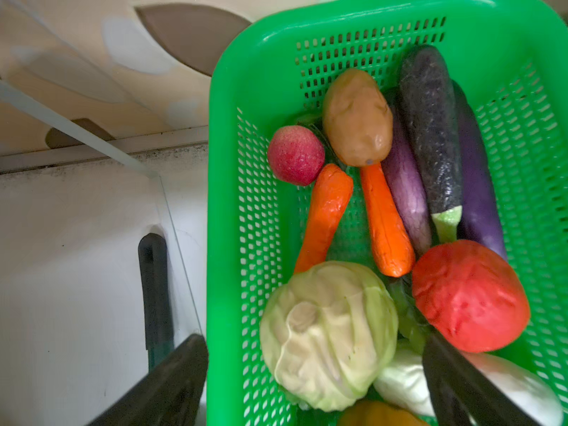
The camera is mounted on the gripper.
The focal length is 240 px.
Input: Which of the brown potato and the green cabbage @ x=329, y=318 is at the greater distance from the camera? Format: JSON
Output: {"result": "brown potato"}
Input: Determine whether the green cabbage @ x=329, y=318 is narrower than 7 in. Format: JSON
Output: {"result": true}
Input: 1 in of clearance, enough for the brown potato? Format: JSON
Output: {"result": false}
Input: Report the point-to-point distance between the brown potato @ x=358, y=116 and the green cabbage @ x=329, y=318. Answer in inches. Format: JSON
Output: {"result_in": 5.7}
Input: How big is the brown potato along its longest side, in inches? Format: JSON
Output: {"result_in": 3.1}
